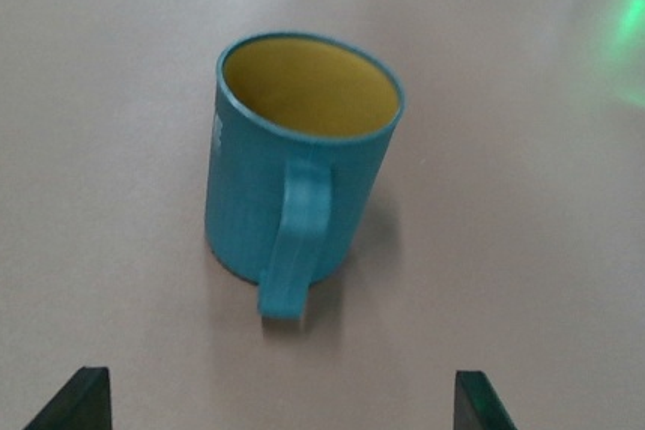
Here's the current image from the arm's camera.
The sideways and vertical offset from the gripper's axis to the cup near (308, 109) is 0.1 inches right and 3.0 inches up.
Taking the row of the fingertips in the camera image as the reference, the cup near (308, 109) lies above it.
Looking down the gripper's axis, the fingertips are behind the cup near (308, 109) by 5.1 inches.
